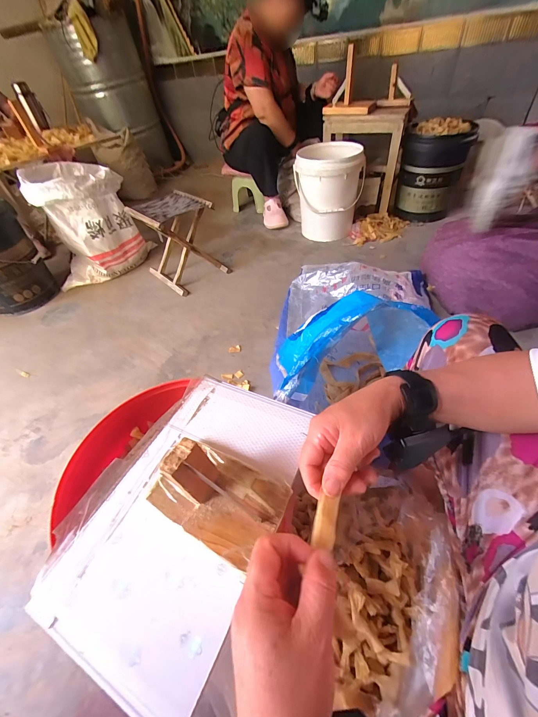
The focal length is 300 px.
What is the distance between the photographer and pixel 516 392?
0.296 metres

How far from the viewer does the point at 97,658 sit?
0.258 metres

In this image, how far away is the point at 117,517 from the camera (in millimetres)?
336

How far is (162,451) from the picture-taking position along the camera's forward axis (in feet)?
1.265

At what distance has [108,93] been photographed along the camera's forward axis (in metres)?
1.943

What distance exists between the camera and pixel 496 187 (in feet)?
2.662

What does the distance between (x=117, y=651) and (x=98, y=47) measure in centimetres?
275.0

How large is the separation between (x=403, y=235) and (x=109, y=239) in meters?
1.351

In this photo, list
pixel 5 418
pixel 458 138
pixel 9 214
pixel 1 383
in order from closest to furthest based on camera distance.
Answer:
1. pixel 5 418
2. pixel 1 383
3. pixel 9 214
4. pixel 458 138

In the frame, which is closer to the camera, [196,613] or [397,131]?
[196,613]

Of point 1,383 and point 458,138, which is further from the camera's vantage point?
point 458,138

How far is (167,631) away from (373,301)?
479 millimetres

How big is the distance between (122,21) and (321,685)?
9.451 ft

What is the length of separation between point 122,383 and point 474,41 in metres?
2.406

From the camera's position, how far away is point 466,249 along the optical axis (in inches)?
38.65

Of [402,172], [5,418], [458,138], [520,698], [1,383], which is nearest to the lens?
[520,698]

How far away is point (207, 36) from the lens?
186.1 centimetres

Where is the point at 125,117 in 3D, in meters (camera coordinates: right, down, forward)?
(-1.008, -1.688, 2.090)

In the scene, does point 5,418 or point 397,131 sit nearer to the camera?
point 5,418

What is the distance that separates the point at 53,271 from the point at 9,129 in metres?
0.642

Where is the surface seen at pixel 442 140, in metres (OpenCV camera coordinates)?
(0.735, -0.924, 1.263)

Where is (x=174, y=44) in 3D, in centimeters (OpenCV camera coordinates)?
(-62.1, -206.5, 196.1)

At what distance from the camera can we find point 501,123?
5.680 feet
